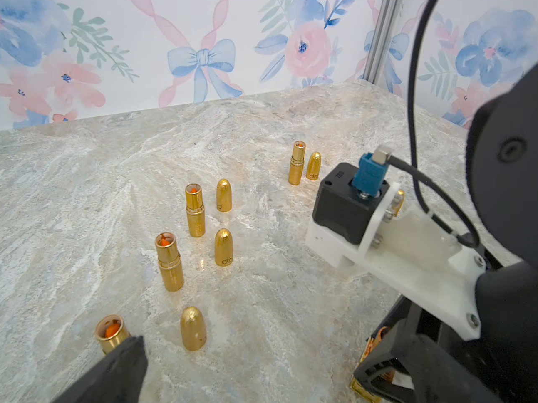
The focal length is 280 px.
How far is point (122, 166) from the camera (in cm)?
40.4
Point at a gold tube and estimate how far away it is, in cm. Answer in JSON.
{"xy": [168, 255], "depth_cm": 24.1}
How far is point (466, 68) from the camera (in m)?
0.641
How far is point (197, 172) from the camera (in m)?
0.413
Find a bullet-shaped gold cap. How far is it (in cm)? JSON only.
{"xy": [193, 325], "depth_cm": 21.5}
